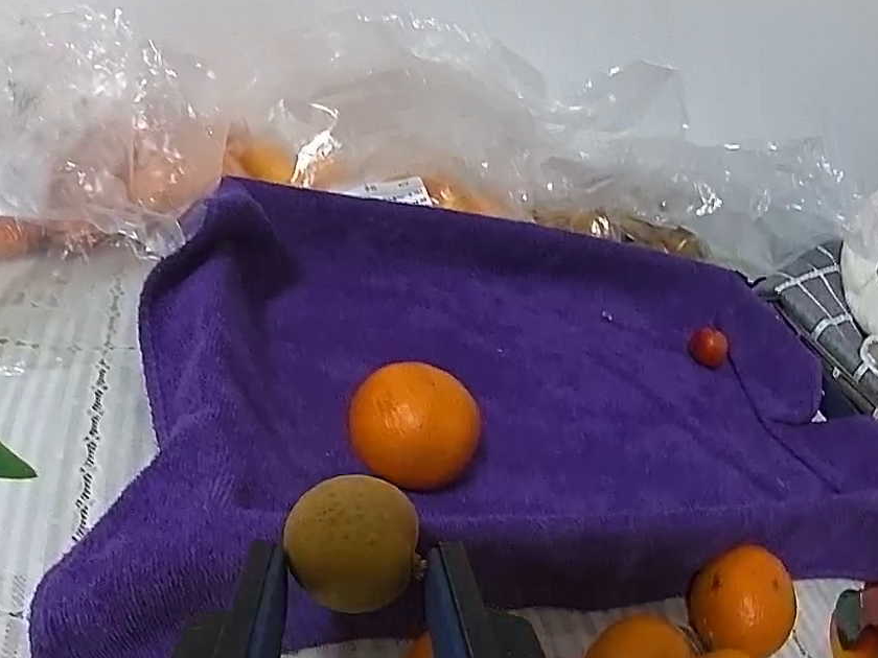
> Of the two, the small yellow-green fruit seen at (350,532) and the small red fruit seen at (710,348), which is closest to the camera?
The small yellow-green fruit is nearer.
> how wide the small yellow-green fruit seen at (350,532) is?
The small yellow-green fruit seen at (350,532): about 2.5 cm.
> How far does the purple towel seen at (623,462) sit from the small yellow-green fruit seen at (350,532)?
I'd say 17.0 cm.
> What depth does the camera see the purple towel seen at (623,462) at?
That's 24.6 cm.
